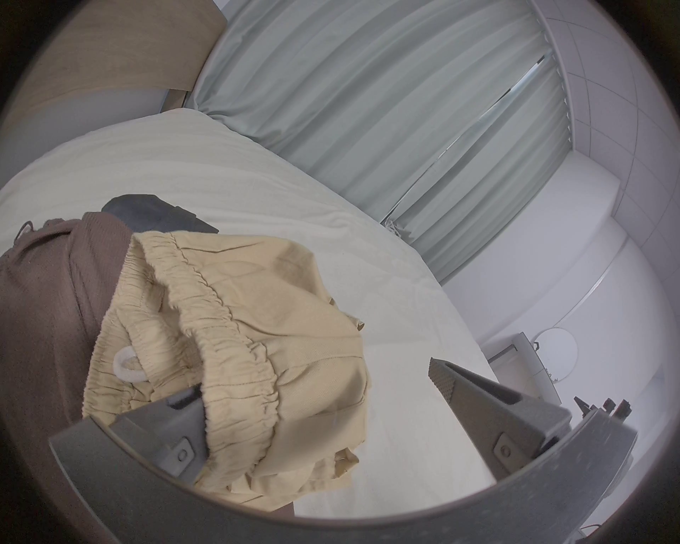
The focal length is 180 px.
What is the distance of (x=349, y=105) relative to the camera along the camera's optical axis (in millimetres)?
754

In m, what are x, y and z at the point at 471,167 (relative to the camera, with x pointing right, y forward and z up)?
(0.983, 1.076, 0.783)

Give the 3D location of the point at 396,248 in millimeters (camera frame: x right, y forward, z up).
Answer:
(347, 1095, 146)

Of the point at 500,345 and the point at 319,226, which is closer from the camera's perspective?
the point at 319,226

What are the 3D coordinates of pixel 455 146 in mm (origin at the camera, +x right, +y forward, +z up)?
(799, 981, 869)

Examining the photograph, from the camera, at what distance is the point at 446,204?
1.316m

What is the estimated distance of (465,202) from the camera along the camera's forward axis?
53.57 inches

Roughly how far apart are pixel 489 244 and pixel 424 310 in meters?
1.857

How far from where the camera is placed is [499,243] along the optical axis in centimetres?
168.4

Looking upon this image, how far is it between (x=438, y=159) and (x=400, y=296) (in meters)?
1.088

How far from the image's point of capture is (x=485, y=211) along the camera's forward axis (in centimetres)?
141.8

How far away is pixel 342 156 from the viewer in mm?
964

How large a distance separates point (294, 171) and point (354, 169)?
0.393 meters

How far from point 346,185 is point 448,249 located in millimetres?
1264

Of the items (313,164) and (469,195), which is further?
(469,195)

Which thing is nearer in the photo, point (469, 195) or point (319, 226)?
point (319, 226)

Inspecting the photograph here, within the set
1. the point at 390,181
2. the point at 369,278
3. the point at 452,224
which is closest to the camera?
the point at 369,278

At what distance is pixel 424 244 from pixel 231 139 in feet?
5.509

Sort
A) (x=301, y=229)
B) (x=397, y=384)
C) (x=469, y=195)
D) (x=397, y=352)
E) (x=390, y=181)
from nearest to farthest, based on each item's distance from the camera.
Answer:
(x=397, y=384), (x=397, y=352), (x=301, y=229), (x=390, y=181), (x=469, y=195)

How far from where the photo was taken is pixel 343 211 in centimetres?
85.1

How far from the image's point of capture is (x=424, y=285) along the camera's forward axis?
930 mm

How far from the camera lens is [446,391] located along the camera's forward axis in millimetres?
72

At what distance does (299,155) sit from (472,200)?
4.823 ft
